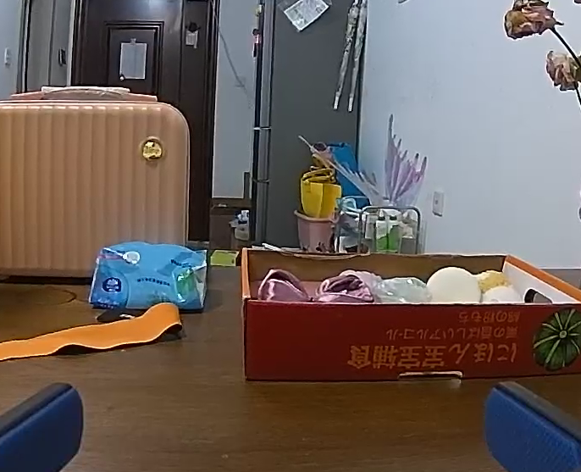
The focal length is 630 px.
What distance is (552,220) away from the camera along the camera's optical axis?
59.47 inches

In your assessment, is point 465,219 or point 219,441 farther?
point 465,219

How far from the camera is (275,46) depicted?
130.45 inches

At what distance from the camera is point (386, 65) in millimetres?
2949

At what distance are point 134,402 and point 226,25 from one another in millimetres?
4825

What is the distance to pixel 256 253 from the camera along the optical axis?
2.377 feet

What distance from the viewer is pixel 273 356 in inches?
20.31

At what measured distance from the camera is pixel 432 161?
2.366m

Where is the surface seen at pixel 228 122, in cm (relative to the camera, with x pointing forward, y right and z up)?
(504.0, -50.1, 91.4)

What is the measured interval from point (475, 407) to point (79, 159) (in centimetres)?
55.8

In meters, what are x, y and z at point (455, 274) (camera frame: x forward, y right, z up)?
(0.659, 0.175, -0.041)

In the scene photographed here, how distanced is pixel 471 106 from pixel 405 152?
26.93 inches

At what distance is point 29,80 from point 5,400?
12.858 feet

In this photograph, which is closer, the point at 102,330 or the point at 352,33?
the point at 102,330

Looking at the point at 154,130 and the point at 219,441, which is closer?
the point at 219,441

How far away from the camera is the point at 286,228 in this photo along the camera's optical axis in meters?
3.481

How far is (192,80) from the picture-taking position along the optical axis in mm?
4948
